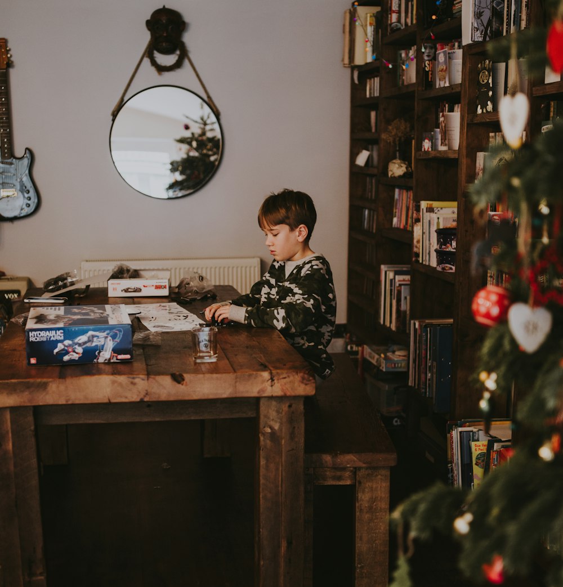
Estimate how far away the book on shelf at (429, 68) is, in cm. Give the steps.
Edge pixels: (428, 42), (430, 88)
True size ~ 20.4 cm
Apparent size = sqrt((430 - 428)**2 + (88 - 42)**2) = 46 px
Focal length ~ 690 px
Distance from the camera = focal length * true size / apparent size = 690 * 20.4 / 46 = 306.0 cm
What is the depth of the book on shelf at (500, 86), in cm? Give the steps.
Edge pixels: (496, 62), (496, 111)
True size ~ 17.7 cm
Apparent size = 111 - 62 = 49 px
Distance from the camera = focal length * true size / apparent size = 690 * 17.7 / 49 = 249.2 cm
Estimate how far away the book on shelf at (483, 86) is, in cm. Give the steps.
Edge pixels: (484, 59), (484, 113)
True size ~ 19.8 cm
Apparent size = 113 - 59 = 54 px
Distance from the camera = focal length * true size / apparent size = 690 * 19.8 / 54 = 253.0 cm
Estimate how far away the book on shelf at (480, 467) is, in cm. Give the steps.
Edge pixels: (475, 441), (475, 487)
True size ~ 16.2 cm
Apparent size = 487 - 441 = 46 px
Distance from the camera = focal length * true size / apparent size = 690 * 16.2 / 46 = 243.0 cm
